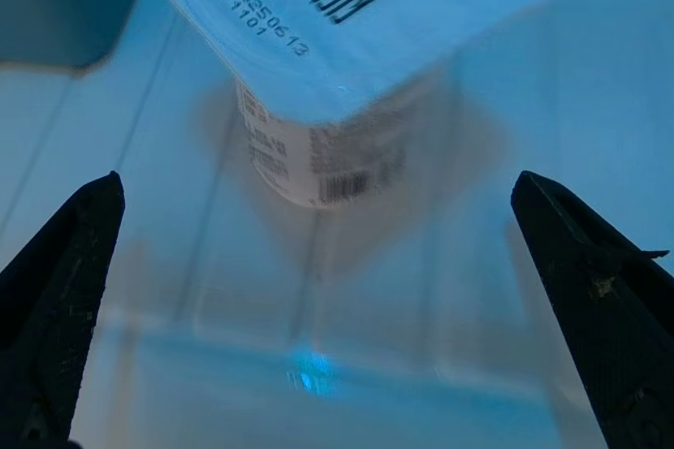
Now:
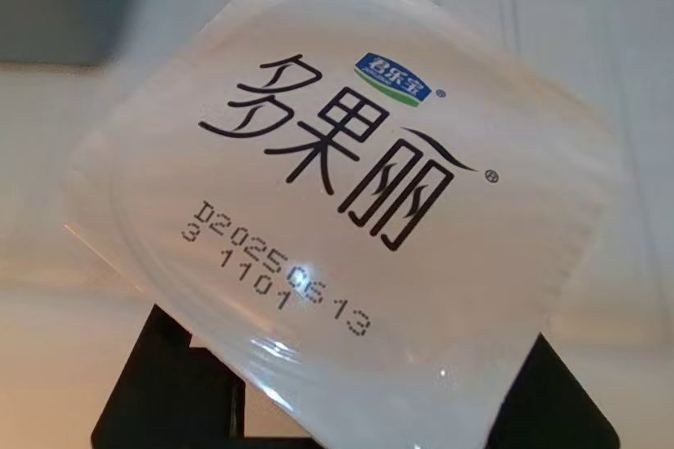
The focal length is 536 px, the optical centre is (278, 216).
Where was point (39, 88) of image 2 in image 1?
[25, 90]
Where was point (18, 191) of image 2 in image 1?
out of view
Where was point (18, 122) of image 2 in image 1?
[0, 125]
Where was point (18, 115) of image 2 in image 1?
[1, 118]
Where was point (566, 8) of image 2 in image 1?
[602, 25]
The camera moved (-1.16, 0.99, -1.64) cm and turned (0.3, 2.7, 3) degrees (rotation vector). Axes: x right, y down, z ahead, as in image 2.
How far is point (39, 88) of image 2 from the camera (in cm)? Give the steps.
Same point in image 1: (25, 90)
Lens distortion: small
Corrected for the turn = (25, 90) rotated by (-0.3, -2.7, -3) degrees = (-13, 104)
Parallax in x = -13 − 39 = -52 px
Pixels from centre = -13 − 278 = -291 px
Depth = (focal length × move right − pixels from centre × move ahead) ÷ parallax = (536 × (-1.16) − (-291) × (-1.64)) ÷ (-52) = (-621.76 − 477.24) ÷ (-52) = -1099 ÷ (-52) = 21.1 cm
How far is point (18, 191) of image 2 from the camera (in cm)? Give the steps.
Same point in image 1: out of view, so can't triangulate
Estimated depth ≈ 19.0 cm
